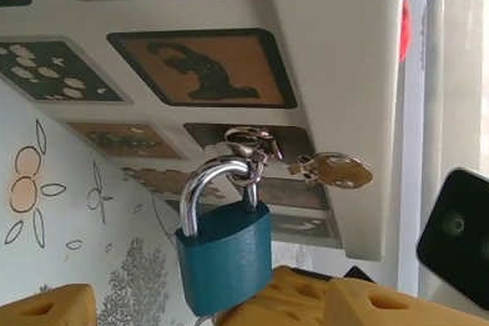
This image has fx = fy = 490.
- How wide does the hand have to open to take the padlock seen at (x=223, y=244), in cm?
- About 2.5 centimeters
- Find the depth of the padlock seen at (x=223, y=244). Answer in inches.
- About 4.7 inches
